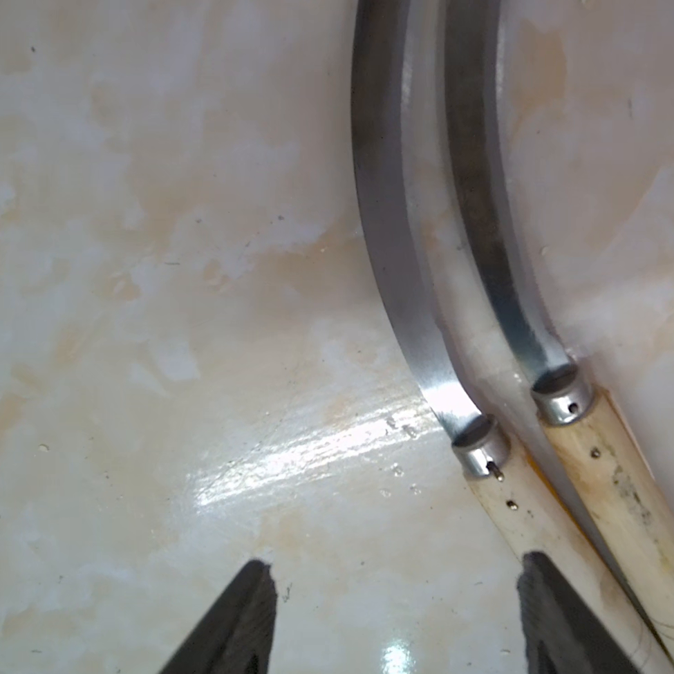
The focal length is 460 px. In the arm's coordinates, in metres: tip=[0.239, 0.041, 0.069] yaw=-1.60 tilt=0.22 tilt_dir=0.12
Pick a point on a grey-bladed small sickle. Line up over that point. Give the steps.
Grey-bladed small sickle: pixel (383, 63)
Where the gripper would land: (406, 430)
Offset right in the picture ~ -0.007 m
Offset up in the picture ~ 0.105 m
Picture right, in the arm's axes = (cos(yaw), sin(yaw)) = (cos(-1.60), sin(-1.60)) = (-0.029, -1.000)
Picture up, in the arm's axes = (-sin(yaw), cos(yaw)) = (1.000, -0.029)
Move = offset right * picture right + offset up * picture up = -0.007 * (-0.029, -1.000) + 0.105 * (1.000, -0.029) = (0.105, 0.004) m
New position = tip + move = (0.239, 0.041) + (0.105, 0.004) = (0.344, 0.045) m
Length of the move = sqrt(0.105**2 + 0.004**2) = 0.105 m
Lined up already (within 0.02 m)? 0.105 >= 0.02, so no
